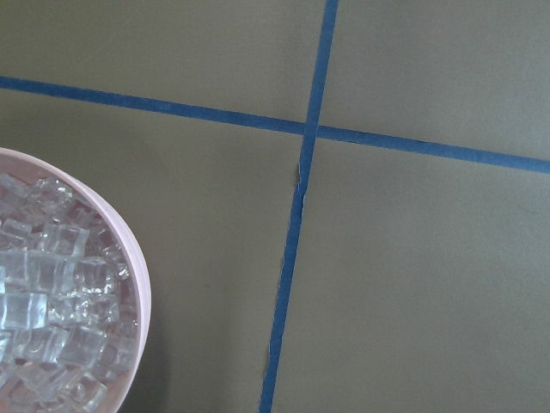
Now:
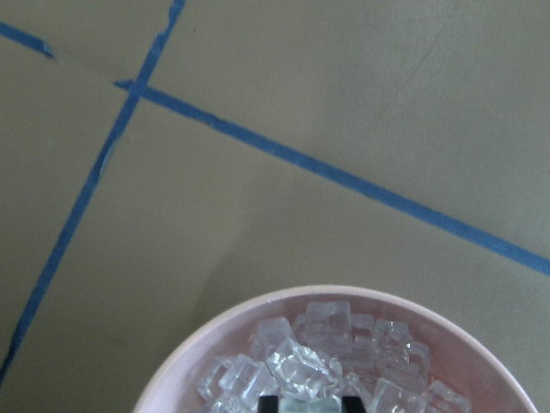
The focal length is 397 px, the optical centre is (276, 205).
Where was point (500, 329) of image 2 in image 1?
[177, 172]
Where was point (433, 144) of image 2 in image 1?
[92, 37]
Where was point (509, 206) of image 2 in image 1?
[162, 72]
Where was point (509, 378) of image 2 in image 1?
[66, 179]
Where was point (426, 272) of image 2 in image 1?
[111, 143]
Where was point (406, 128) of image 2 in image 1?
[67, 30]
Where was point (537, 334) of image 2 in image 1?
[206, 168]
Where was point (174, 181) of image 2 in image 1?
out of view
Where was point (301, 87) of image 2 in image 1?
out of view
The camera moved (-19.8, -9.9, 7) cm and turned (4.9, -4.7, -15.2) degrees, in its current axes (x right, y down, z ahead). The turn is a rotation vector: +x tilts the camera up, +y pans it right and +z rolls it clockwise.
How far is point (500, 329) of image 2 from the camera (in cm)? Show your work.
Same point in image 1: (177, 172)
Lens distortion: small
With the camera's turn undone = (177, 172) rotated by (-4.9, 4.7, 15.2) degrees = (218, 186)
Disparity in x = 218 - 500 = -282 px
Pixels from centre = 218 - 276 = -58 px
Depth = (focal length × move right - pixels from centre × move ahead) / disparity = (397 × (-19.8) - (-58) × 7) / (-282) = (-7860.6 - (-406)) / (-282) = -7454.6 / (-282) = 26.4 cm
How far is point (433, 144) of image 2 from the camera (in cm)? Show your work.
Same point in image 1: (92, 37)
Lens distortion: small
With the camera's turn undone = (92, 37) rotated by (-4.9, 4.7, 15.2) degrees = (178, 44)
Disparity in x = 178 - 433 = -255 px
Pixels from centre = 178 - 276 = -98 px
Depth = (focal length × move right - pixels from centre × move ahead) / disparity = (397 × (-19.8) - (-98) × 7) / (-255) = (-7860.6 - (-686)) / (-255) = -7174.6 / (-255) = 28.1 cm
